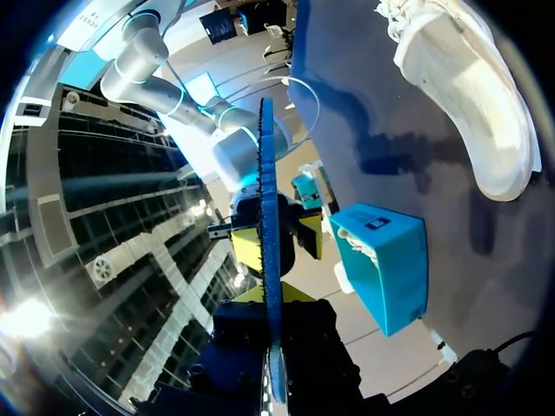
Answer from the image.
Which one's further back, the spot at pixel (353, 201) or the spot at pixel (303, 119)?
the spot at pixel (303, 119)

Which one is more in the foreground, the spot at pixel (373, 303) or the spot at pixel (146, 247)?
the spot at pixel (373, 303)

Which is at a greater distance from the camera, the spot at pixel (176, 214) or the spot at pixel (169, 352)?
the spot at pixel (176, 214)

From where this photo was taken, how far away is the spot at pixel (199, 312)? [feet] No need to be exact.
about 15 ft

Determine the distance from the spot at pixel (176, 214) to the spot at pixel (169, 352). [feet] No need to be exact.
about 13 ft

Using depth, how far is the spot at pixel (146, 247) from the spot at pixel (353, 201)? [feet] No need to be exact.
about 15 ft

How far off is the spot at pixel (373, 303) from the spot at pixel (199, 312)? [feet] No need to be exact.
about 18 ft

